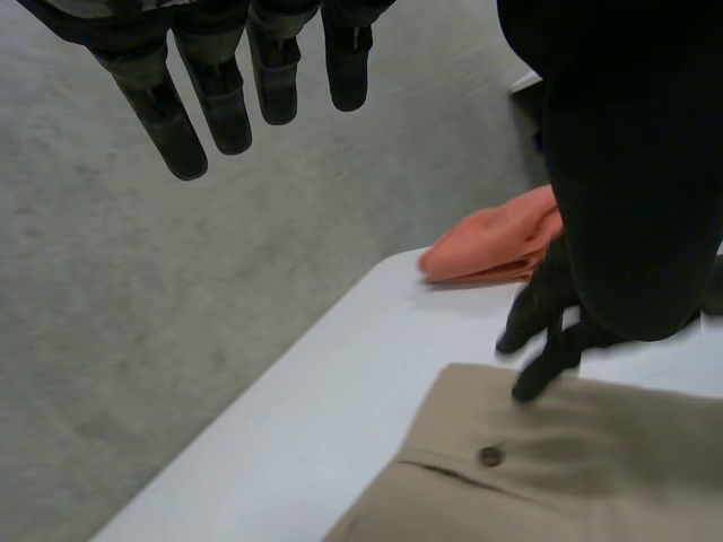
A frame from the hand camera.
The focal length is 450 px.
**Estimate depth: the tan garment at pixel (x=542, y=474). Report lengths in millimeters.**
306 mm

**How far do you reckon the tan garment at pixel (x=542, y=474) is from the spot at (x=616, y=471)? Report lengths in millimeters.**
46 mm

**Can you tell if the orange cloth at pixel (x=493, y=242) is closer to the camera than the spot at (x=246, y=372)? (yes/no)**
yes

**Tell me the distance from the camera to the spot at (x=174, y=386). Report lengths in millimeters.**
642 mm

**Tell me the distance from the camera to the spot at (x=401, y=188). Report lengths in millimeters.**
1079 mm

